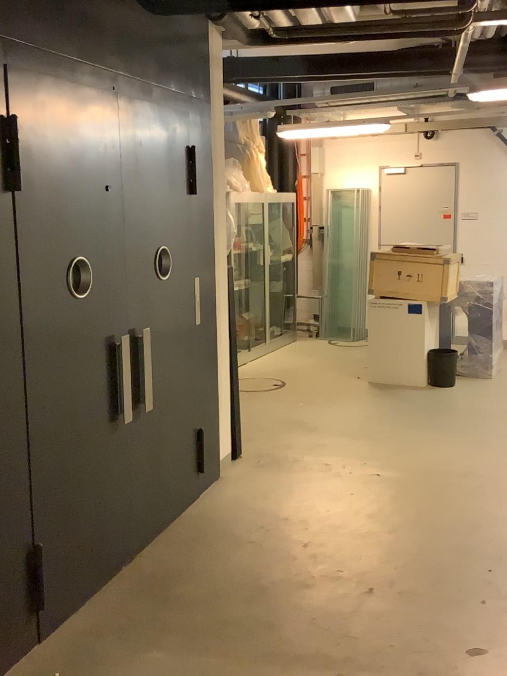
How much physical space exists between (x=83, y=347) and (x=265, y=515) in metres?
1.69

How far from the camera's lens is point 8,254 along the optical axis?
3176mm

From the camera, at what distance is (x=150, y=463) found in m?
4.51

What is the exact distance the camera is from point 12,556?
3.31 metres

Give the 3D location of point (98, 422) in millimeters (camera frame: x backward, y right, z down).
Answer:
(-3943, -760, 411)

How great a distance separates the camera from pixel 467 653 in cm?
329

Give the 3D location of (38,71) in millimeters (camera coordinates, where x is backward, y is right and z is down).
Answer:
(-2354, -638, -791)

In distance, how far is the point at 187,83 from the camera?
7.38 ft

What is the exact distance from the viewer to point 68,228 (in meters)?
3.59

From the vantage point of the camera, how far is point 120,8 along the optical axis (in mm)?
2280

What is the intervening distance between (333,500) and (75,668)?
2.11 metres

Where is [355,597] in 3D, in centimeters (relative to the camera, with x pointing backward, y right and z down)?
(-380, 48, 123)

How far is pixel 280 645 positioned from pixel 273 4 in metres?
2.77

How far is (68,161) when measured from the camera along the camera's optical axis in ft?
11.6

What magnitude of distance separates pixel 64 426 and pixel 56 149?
4.04 feet

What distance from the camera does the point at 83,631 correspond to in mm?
3562
